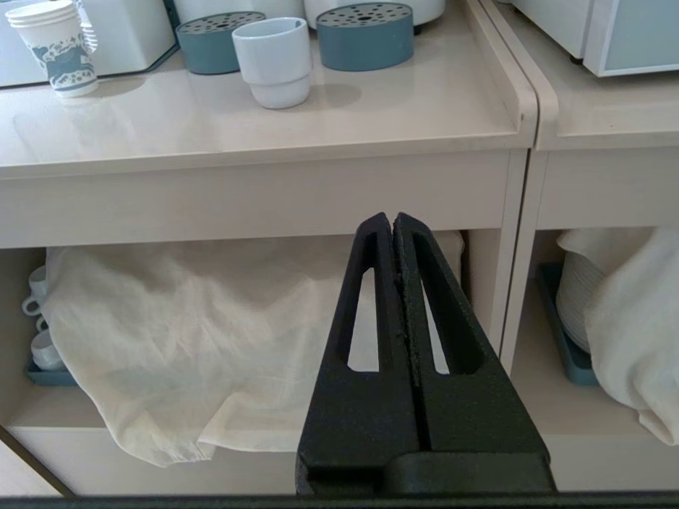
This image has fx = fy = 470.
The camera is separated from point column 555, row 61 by 19.8 in.
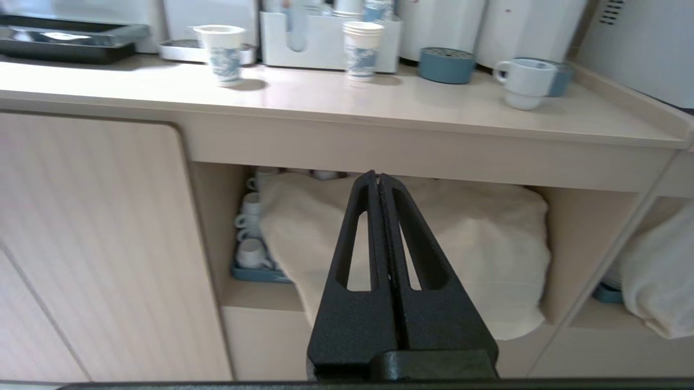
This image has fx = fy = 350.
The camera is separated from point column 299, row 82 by 26.4 in.
